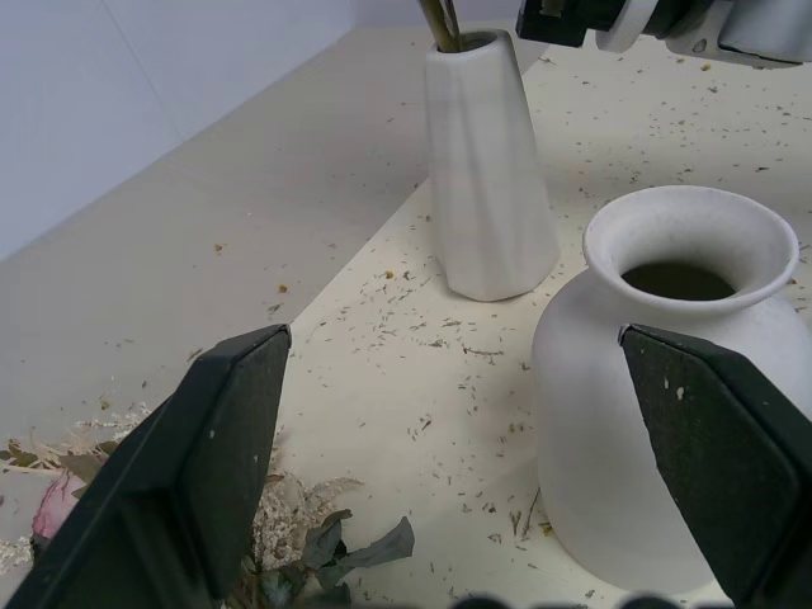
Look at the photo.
camera depth of the squat rounded matte white vase located at [495, 234] (cm)	27
the squat rounded matte white vase located at [495, 234] physical width (cm)	6
